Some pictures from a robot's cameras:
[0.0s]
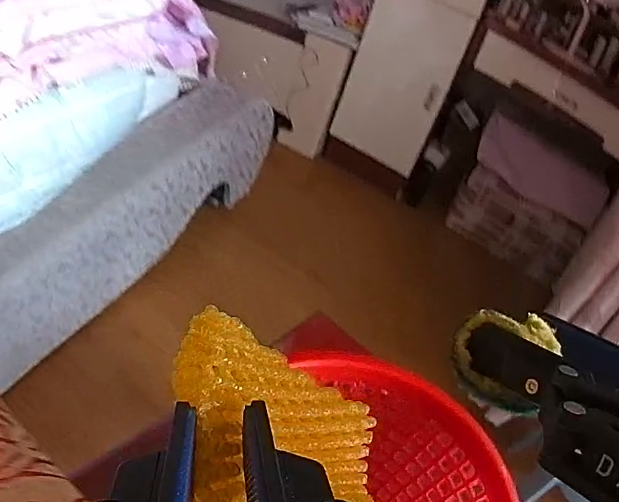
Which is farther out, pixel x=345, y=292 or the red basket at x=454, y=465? Looking at pixel x=345, y=292 and the red basket at x=454, y=465, the one further back is pixel x=345, y=292.
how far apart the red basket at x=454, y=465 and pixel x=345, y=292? The real-world distance between the red basket at x=454, y=465 and pixel x=345, y=292 is approximately 89.3 centimeters.
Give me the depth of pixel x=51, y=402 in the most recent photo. From the lens, pixel x=51, y=402 in the most recent photo is about 75.8 centimeters away.
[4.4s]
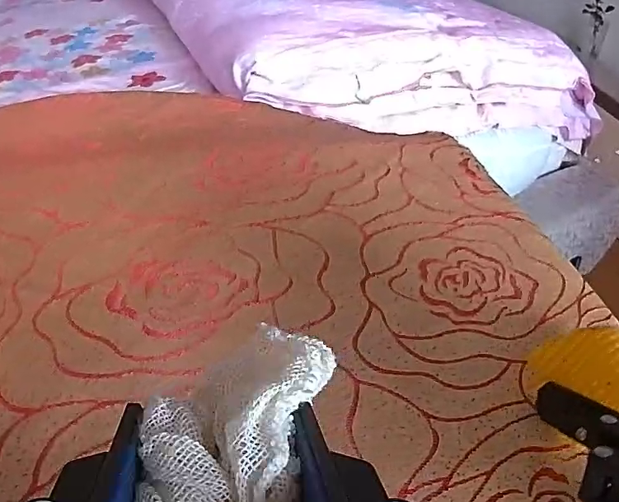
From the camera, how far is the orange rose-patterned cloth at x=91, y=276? The scene depth at the orange rose-patterned cloth at x=91, y=276 is 22.6 centimeters.
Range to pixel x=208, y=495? From the lens, pixel x=208, y=495 is about 9.1 centimeters away.
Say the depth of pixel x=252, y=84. The scene depth at pixel x=252, y=84 is 61.9 centimeters.
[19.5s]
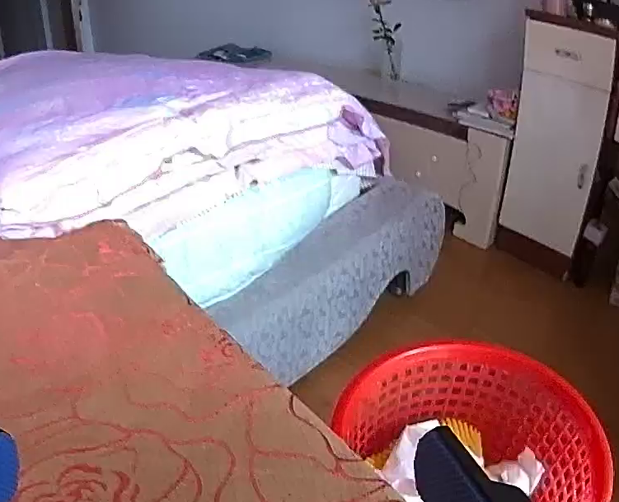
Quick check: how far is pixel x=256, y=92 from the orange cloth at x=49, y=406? The 3D distance between pixel x=256, y=92 and the orange cloth at x=49, y=406 comes to 85.0 centimeters.
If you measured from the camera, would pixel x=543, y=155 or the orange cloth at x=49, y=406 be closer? Comparing pixel x=543, y=155 with the orange cloth at x=49, y=406, the nearer to the camera is the orange cloth at x=49, y=406.
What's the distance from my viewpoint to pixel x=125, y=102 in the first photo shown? Pixel x=125, y=102 in the first photo shown lies at roughly 81.9 centimeters from the camera.
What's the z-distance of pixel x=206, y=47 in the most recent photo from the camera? The estimated depth of pixel x=206, y=47 in the most recent photo from the camera is 294.6 centimeters.
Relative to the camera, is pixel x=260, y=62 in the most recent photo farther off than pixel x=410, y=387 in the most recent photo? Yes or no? yes
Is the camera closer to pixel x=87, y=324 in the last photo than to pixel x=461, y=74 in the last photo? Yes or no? yes
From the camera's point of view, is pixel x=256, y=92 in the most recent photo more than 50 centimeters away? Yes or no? yes
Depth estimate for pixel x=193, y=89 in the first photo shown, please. From the lens, pixel x=193, y=89 in the first photo shown is about 105.8 centimeters away.
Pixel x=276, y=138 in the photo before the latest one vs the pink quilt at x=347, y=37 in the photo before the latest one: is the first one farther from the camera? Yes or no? no
